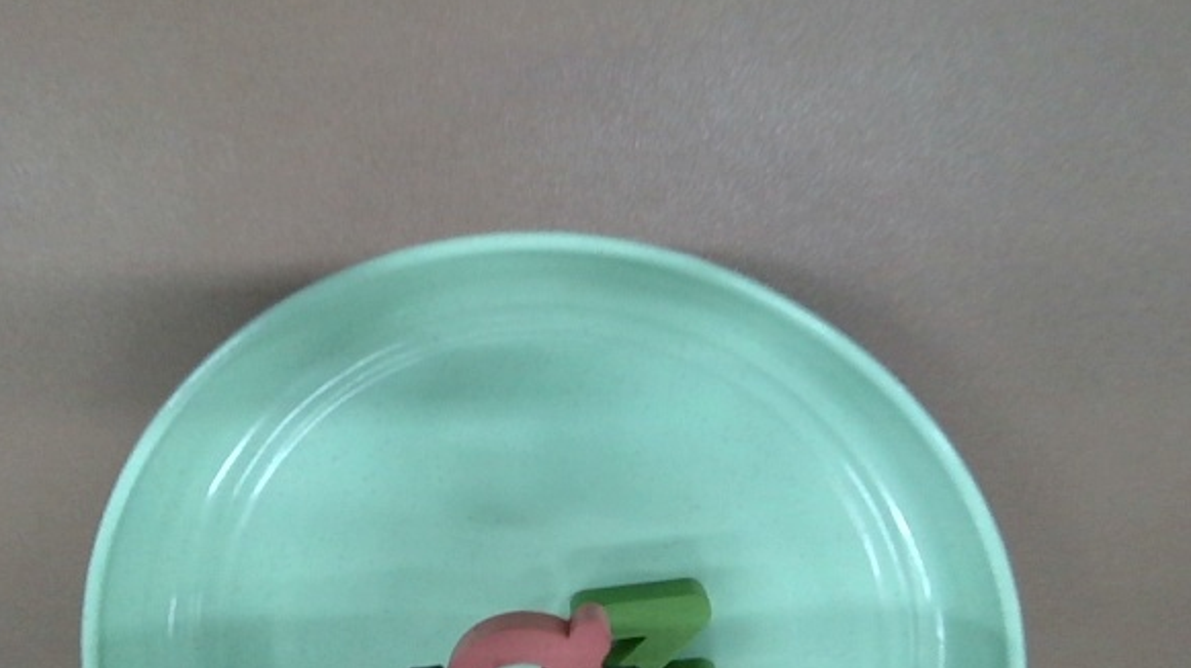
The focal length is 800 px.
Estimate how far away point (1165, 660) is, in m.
0.18
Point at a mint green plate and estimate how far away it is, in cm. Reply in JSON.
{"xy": [472, 429], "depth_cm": 17.4}
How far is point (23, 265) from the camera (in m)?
0.18
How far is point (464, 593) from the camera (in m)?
0.18
